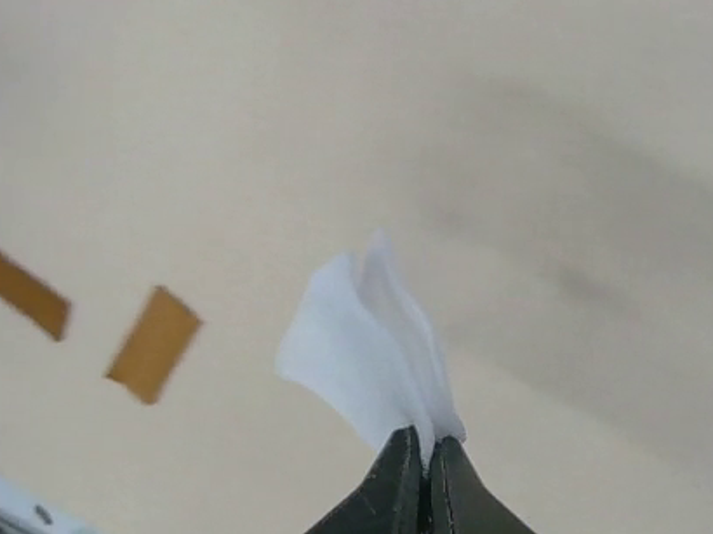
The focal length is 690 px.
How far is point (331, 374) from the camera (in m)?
0.158
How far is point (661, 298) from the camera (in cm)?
24.4
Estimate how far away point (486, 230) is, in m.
0.249
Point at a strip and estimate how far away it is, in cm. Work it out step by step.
Pixel: (166, 327)
Edge pixels: (131, 332), (179, 359)
Span in pixels = sqrt((179 - 131)^2 + (359 - 332)^2) = 55 px
Actual span ≈ 2.5 cm
Depth = focal length * actual span / span in pixels = 690 * 2.5 / 55 = 31.4 cm
